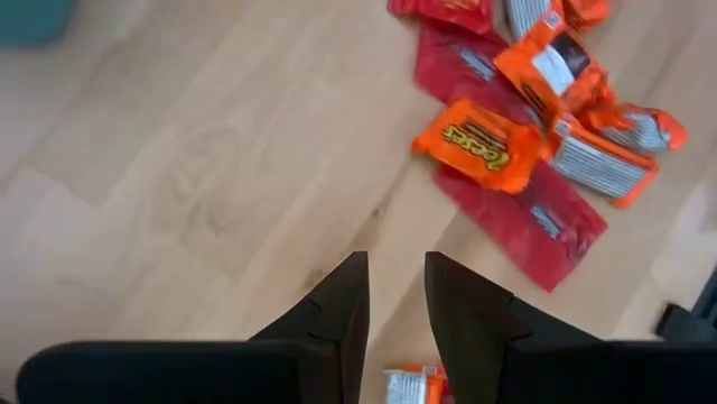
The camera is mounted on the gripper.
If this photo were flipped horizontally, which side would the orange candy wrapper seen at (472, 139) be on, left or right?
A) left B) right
A) left
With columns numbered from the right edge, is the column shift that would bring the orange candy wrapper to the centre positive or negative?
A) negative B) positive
B) positive
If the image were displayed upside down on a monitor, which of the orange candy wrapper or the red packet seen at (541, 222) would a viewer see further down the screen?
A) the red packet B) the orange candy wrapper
B) the orange candy wrapper
